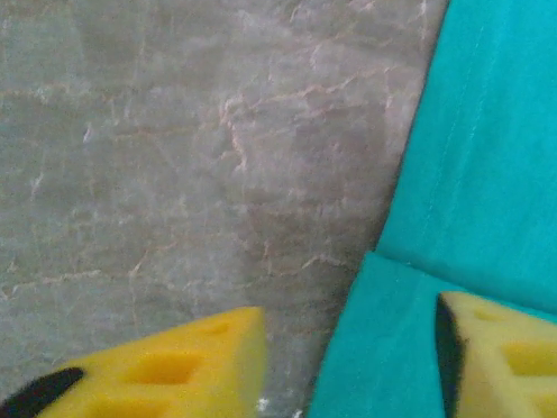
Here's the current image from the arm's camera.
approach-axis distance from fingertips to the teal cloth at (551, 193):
47 millimetres
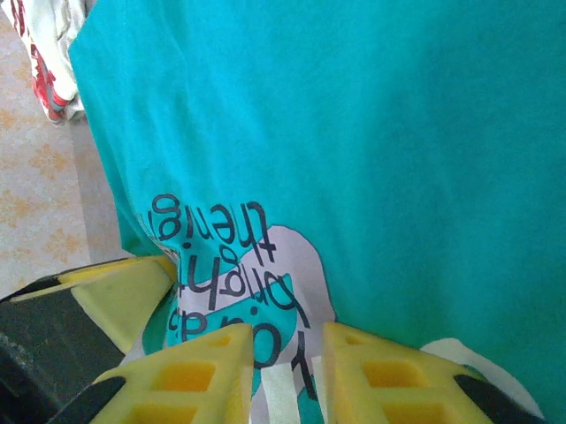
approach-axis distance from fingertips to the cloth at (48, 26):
314 millimetres
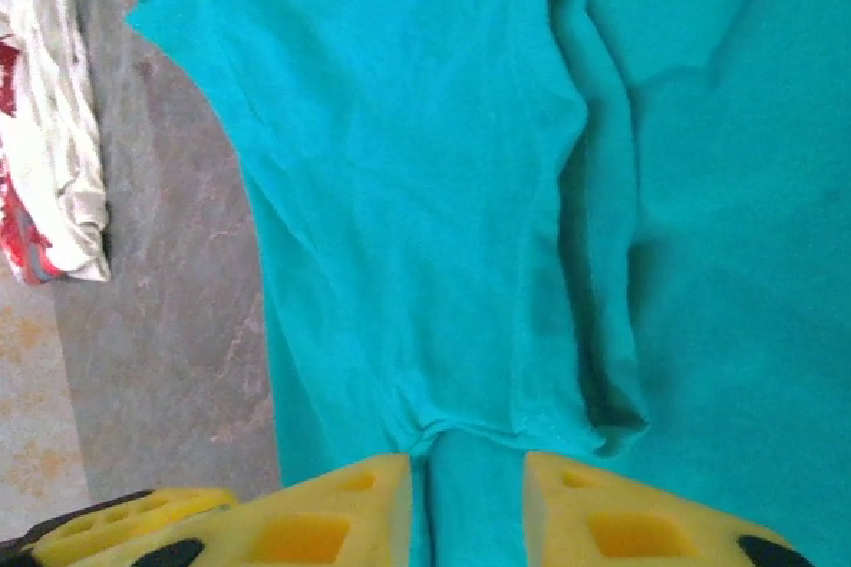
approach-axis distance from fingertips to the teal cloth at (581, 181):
59 millimetres
